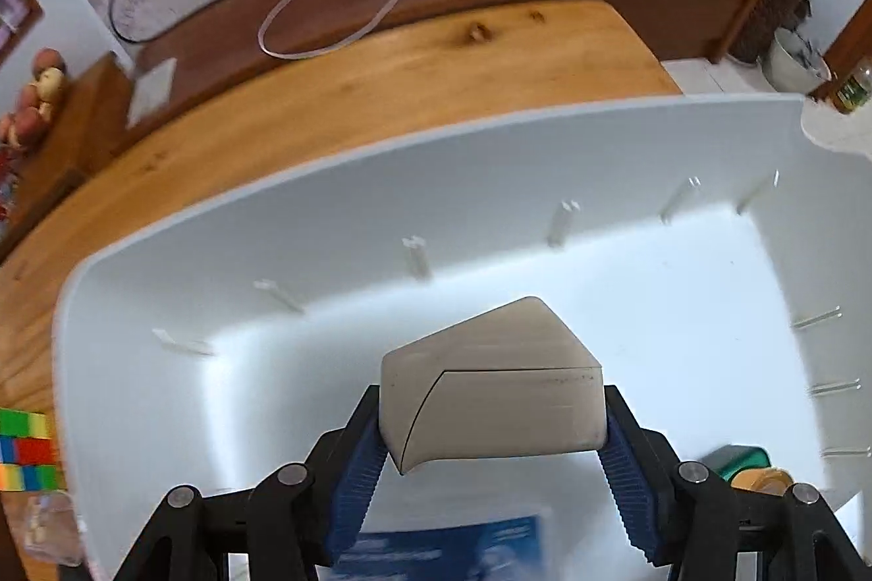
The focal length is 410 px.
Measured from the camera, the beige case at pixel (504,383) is 10 centimetres away.
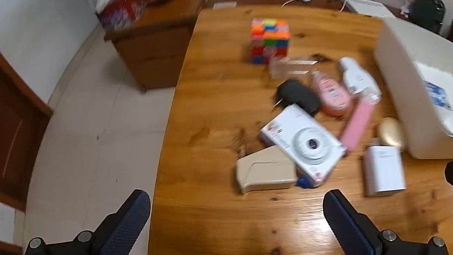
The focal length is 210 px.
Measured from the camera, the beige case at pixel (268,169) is 20 centimetres away.
